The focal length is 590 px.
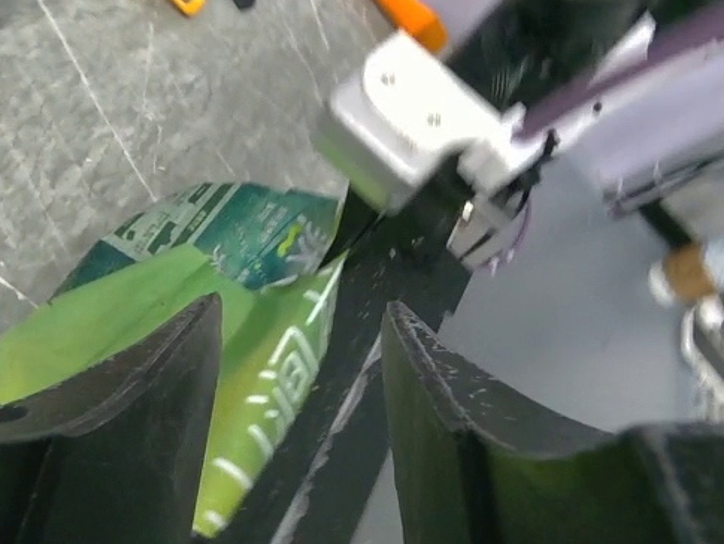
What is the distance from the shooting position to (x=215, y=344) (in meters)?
0.139

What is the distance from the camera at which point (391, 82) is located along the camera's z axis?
18.6 cm

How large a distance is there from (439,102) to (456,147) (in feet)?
0.053

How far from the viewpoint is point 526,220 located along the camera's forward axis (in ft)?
2.354

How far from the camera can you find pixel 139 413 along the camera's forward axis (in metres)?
0.084

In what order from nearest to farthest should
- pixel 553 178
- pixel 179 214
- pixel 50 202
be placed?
pixel 179 214 → pixel 50 202 → pixel 553 178

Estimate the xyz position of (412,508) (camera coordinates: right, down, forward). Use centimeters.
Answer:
(0.8, 4.0, 10.1)

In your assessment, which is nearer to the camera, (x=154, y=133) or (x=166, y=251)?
(x=166, y=251)

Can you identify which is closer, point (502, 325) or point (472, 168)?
point (472, 168)

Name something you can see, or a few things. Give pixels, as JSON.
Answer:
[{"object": "bag", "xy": [135, 331]}]

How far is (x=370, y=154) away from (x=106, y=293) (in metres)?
0.162

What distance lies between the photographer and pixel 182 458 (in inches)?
4.32

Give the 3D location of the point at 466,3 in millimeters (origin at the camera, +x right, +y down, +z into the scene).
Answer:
(138, -354, 762)

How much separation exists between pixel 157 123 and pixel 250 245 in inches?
7.69

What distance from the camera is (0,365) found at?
232 mm

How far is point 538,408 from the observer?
85 millimetres

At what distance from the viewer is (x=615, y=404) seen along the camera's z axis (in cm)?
69.4

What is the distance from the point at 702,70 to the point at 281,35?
0.515 m
